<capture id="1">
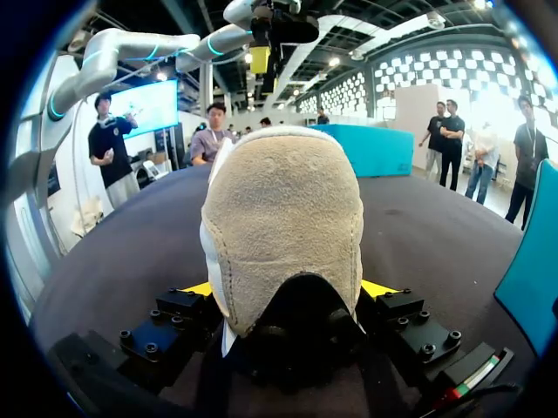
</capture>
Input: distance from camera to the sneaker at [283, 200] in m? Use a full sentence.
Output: The sneaker at [283, 200] is at a depth of 0.06 metres.
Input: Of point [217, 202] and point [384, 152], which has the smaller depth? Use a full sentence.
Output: Point [217, 202] and point [384, 152] differ in depth, and the closer of them is point [217, 202].
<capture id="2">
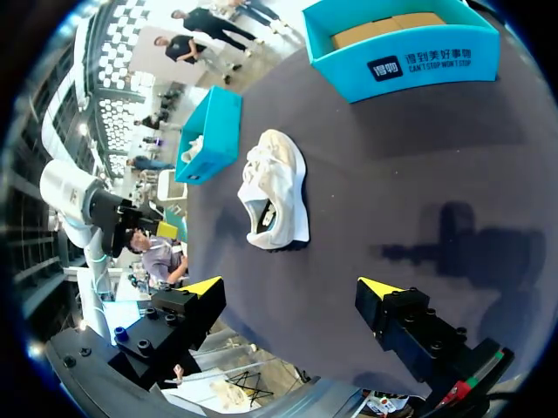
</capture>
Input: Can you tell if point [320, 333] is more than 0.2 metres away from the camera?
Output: Yes.
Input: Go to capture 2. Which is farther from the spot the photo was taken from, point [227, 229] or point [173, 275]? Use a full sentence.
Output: Between point [227, 229] and point [173, 275], the greater distance from the camera belongs to point [173, 275].
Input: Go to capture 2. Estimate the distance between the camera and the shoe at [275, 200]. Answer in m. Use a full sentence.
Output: The image puts the shoe at [275, 200] at a depth of 0.34 metres.
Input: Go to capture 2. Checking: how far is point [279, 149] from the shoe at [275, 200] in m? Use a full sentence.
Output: Going straight from point [279, 149] to the shoe at [275, 200] covers 0.12 metres.
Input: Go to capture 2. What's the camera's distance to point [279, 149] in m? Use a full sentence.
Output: The distance between the lens and point [279, 149] is 0.38 metres.
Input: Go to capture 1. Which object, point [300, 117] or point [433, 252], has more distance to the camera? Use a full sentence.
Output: Of the two, point [300, 117] and point [433, 252], the farther is point [300, 117].
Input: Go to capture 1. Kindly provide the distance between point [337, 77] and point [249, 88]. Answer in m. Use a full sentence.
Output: The segment joining point [337, 77] and point [249, 88] has a length of 3.57 metres.
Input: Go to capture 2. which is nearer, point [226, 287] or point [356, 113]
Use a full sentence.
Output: Of point [226, 287] and point [356, 113], the camera is closer to point [356, 113].
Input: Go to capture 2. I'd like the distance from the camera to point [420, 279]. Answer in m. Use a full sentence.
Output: The depth of point [420, 279] is 0.23 metres.
